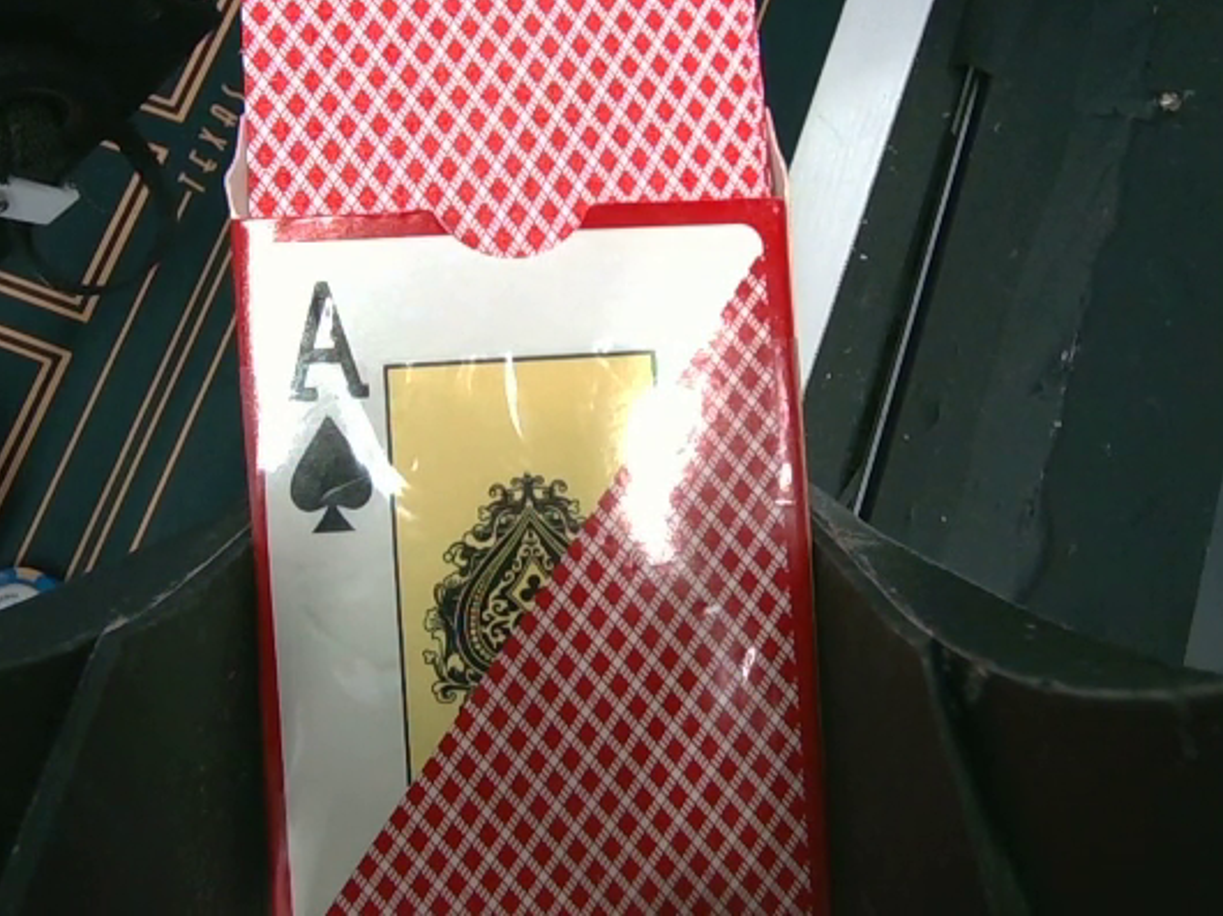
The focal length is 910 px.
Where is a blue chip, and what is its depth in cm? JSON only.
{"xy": [14, 580], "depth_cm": 33.2}
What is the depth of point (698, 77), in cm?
10.7
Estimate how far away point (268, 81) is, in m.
0.104
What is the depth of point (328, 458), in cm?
10.0
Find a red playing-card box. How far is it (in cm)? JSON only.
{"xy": [511, 245], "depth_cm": 10.3}
